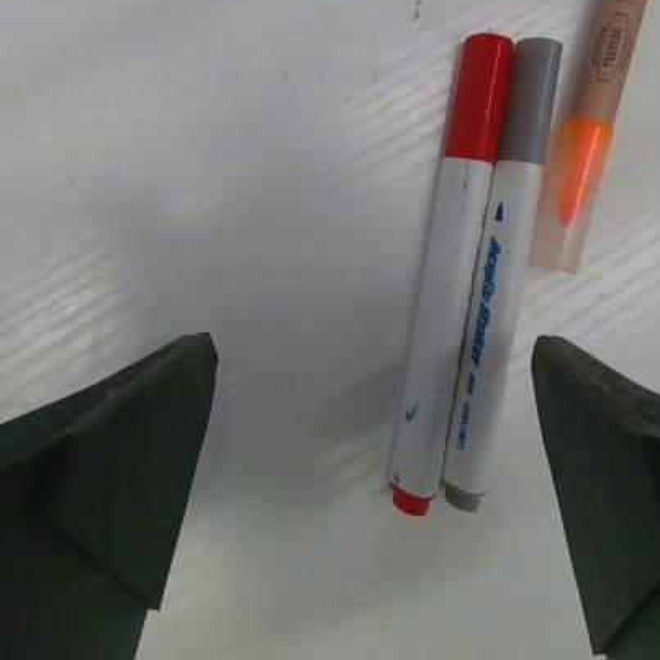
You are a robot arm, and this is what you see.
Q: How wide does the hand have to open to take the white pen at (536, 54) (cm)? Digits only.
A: 1.2
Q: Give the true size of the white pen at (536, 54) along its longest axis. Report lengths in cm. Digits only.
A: 12.2
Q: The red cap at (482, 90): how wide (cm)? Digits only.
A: 1.2
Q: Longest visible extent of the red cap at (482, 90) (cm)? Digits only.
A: 3.0
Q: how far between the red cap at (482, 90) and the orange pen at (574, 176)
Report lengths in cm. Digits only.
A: 3.2
